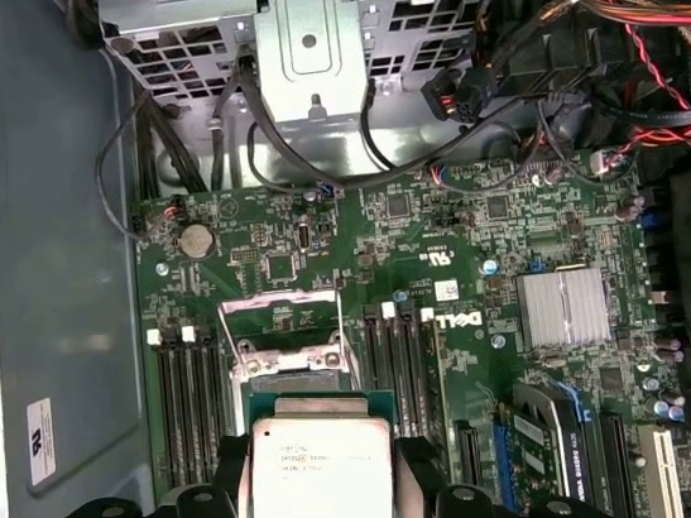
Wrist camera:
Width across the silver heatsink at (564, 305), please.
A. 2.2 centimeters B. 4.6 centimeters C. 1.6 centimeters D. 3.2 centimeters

B

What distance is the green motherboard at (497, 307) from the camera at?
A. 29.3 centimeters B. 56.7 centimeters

A

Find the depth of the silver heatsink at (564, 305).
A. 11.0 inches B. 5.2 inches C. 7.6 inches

A

